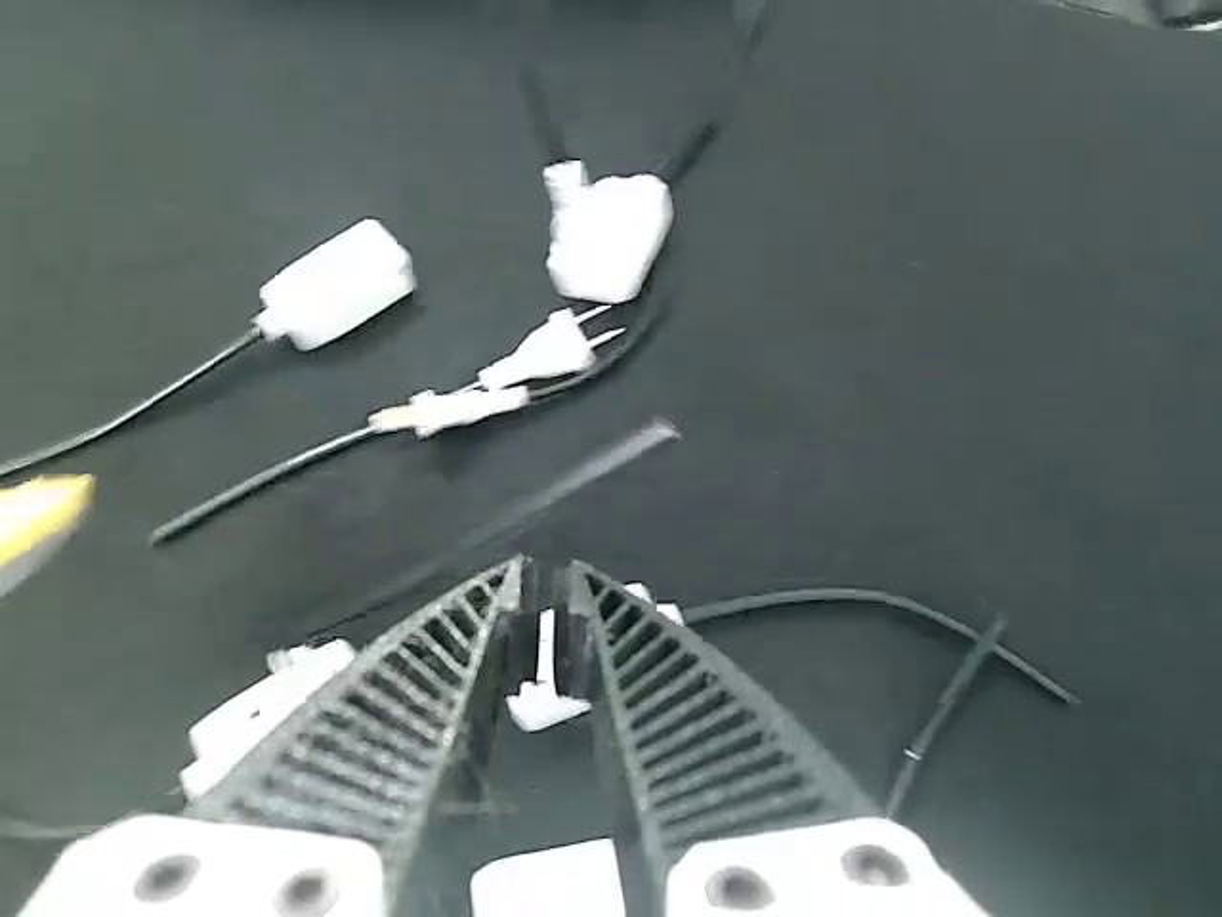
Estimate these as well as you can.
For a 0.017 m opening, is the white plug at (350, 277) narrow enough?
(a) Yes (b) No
(b) No
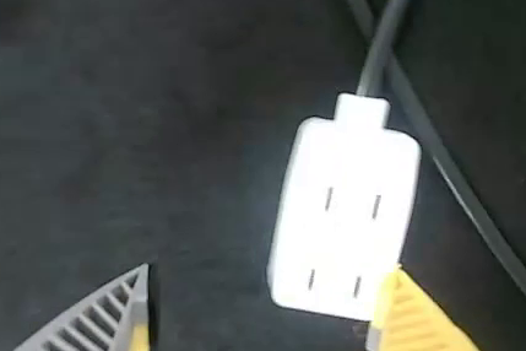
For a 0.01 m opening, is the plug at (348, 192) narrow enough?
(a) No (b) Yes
(a) No
